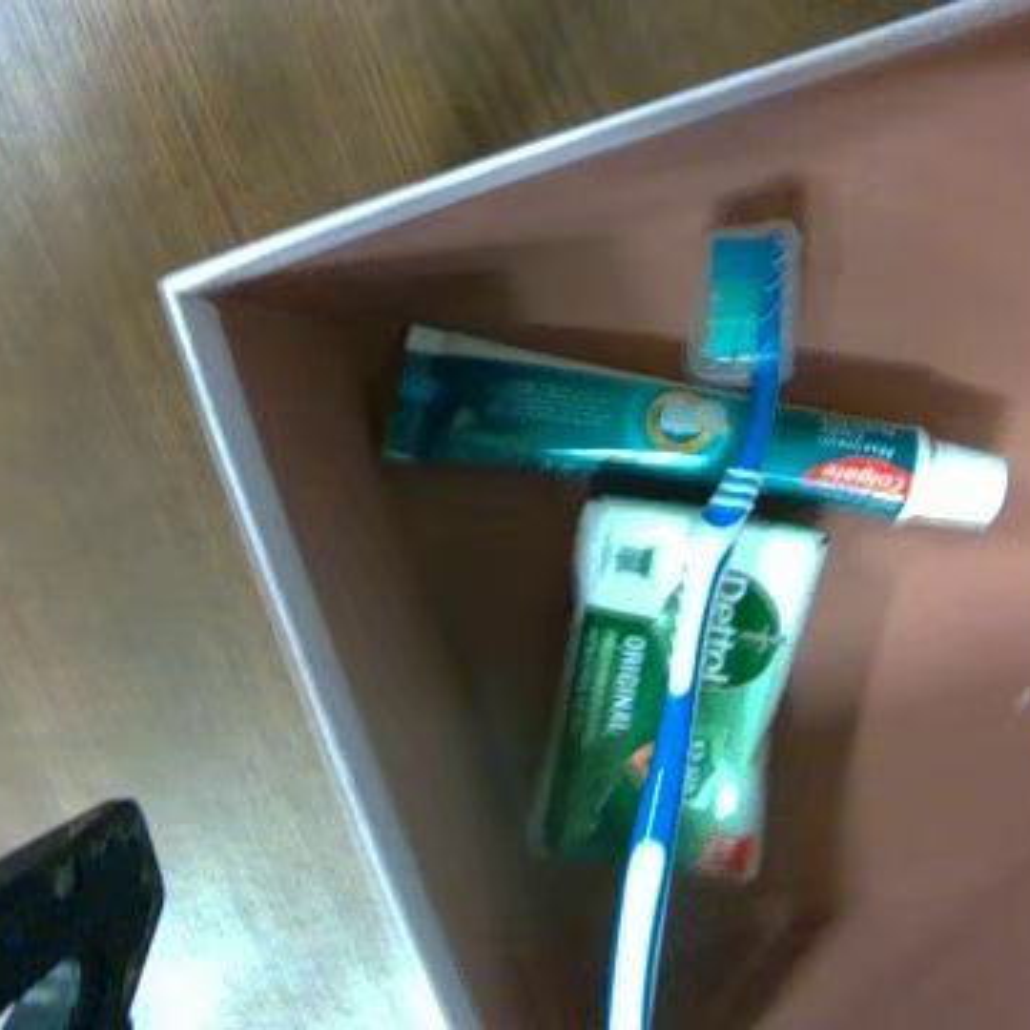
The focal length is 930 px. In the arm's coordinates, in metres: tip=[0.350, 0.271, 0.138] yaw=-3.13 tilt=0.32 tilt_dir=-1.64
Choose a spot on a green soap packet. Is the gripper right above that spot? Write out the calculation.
Green soap packet: at (630, 530)
Spot straight below the gripper: (589, 607)
Offset right in the picture ≈ 0.009 m
Offset up in the picture ≈ 0.018 m
Picture right, in the arm's axes = (cos(yaw), sin(yaw)) = (cos(-3.13), sin(-3.13)) = (-1.000, -0.012)
Picture up, in the arm's axes = (-sin(yaw), cos(yaw)) = (0.012, -1.000)
Move = offset right × picture right + offset up × picture up = 0.009 × (-1.000, -0.012) + 0.018 × (0.012, -1.000) = (-0.009, -0.018) m
New position = tip + move = (0.350, 0.271) + (-0.009, -0.018) = (0.341, 0.253) m
Distance to move = √((-0.009)² + (-0.018)²) = 0.02012 m
Lined up (within 0.02 m)? 0.02012 ≥ 0.02, so no
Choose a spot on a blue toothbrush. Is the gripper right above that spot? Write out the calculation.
Blue toothbrush: at (745, 353)
Spot straight below the gripper: (589, 607)
Offset right in the picture ≈ 0.037 m
Offset up in the picture ≈ 0.059 m
Picture right, in the arm's axes = (cos(yaw), sin(yaw)) = (cos(-3.13), sin(-3.13)) = (-1.000, -0.012)
Picture up, in the arm's axes = (-sin(yaw), cos(yaw)) = (0.012, -1.000)
Move = offset right × picture right + offset up × picture up = 0.037 × (-1.000, -0.012) + 0.059 × (0.012, -1.000) = (-0.036, -0.059) m
New position = tip + move = (0.350, 0.271) + (-0.036, -0.059) = (0.314, 0.212) m
Distance to move = √((-0.036)² + (-0.059)²) = 0.069 m
Lined up (within 0.02 m)? 0.069 ≥ 0.02, so no
